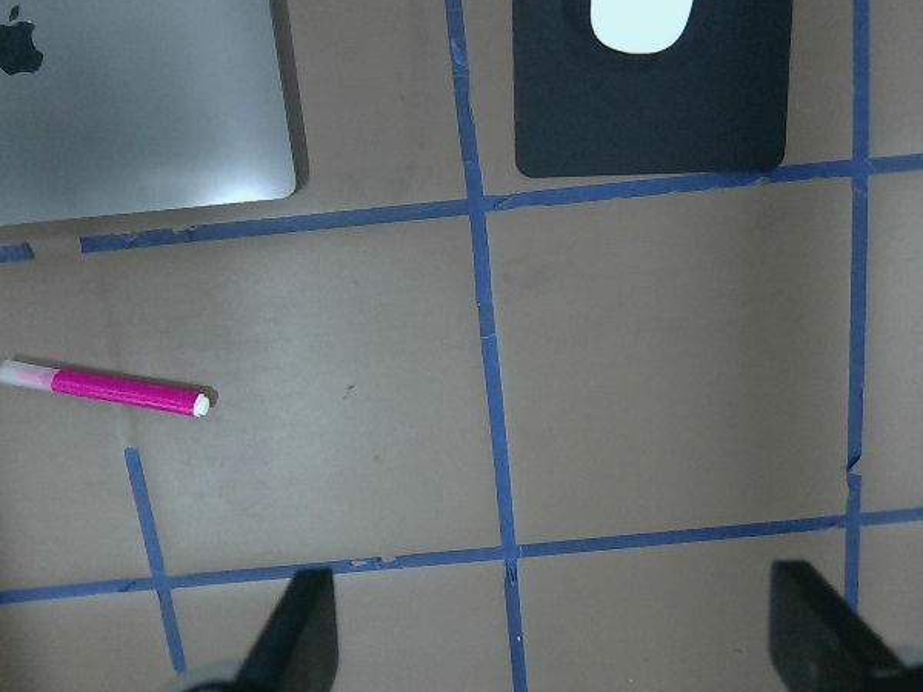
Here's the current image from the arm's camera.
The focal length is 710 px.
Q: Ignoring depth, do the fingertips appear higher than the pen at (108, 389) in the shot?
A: no
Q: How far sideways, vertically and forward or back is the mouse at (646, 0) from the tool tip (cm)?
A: right by 7.5cm, up by 22.2cm, forward by 27.5cm
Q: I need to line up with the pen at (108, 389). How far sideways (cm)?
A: left by 26.5cm
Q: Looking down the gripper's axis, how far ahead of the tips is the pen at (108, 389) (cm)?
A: 30.2cm
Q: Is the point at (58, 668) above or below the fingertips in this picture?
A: below
